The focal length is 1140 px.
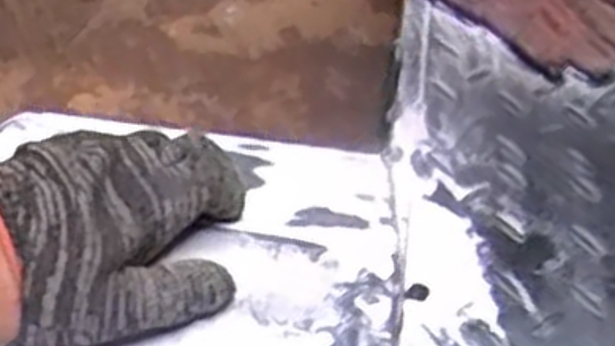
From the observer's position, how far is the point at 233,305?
0.48 meters

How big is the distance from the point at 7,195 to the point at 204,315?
0.315ft

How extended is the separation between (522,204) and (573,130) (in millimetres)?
79

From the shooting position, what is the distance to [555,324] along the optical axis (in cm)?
63.5

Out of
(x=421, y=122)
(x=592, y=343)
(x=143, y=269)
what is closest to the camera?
(x=143, y=269)

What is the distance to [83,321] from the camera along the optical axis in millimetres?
444

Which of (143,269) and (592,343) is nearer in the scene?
(143,269)

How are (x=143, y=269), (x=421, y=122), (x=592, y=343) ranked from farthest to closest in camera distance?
(x=421, y=122)
(x=592, y=343)
(x=143, y=269)

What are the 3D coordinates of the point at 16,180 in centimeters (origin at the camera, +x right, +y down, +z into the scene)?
(-12.3, 0.3, 47.4)

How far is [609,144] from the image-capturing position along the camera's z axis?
734 mm

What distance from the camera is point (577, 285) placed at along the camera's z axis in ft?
2.14

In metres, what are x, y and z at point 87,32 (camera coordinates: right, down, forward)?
(-0.311, -0.199, 1.601)

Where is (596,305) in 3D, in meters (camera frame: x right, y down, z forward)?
(0.163, 0.075, 0.647)

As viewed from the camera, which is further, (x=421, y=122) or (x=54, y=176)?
(x=421, y=122)

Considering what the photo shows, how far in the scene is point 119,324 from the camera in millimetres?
452

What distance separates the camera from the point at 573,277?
0.65 meters

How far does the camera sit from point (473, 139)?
719 mm

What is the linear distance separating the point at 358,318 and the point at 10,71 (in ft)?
3.66

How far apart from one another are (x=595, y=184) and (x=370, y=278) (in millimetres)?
257

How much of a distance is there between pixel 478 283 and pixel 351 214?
10.4cm

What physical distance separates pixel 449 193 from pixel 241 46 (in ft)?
3.13

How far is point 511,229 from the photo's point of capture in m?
0.67
